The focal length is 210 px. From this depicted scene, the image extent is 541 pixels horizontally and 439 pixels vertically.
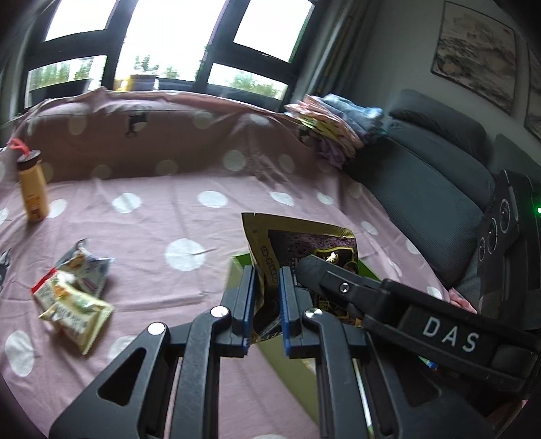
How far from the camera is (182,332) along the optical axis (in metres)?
0.069

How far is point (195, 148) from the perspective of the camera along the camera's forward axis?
0.563 m

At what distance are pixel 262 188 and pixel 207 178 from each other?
15.9 cm

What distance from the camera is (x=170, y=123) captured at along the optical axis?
19.82 inches

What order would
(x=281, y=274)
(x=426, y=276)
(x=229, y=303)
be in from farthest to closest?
(x=426, y=276)
(x=281, y=274)
(x=229, y=303)

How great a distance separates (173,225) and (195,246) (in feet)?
0.230

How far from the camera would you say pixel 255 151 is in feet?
2.070

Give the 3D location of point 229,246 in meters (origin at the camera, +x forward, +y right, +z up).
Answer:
(0.368, -0.076, -0.046)

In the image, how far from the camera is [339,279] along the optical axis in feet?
0.308

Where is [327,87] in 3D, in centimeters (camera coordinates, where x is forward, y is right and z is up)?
(114.4, 37.6, 89.6)

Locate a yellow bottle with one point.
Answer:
(32, 189)

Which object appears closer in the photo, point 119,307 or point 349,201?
point 119,307

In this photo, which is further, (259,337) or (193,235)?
(193,235)

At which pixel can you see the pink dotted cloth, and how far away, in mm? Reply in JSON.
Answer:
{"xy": [189, 209], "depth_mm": 417}

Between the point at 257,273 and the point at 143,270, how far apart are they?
241 mm

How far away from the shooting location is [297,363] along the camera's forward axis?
166mm

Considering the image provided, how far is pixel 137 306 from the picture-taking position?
0.216 meters

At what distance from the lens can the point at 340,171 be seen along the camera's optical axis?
0.811m

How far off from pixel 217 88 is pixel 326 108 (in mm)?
787
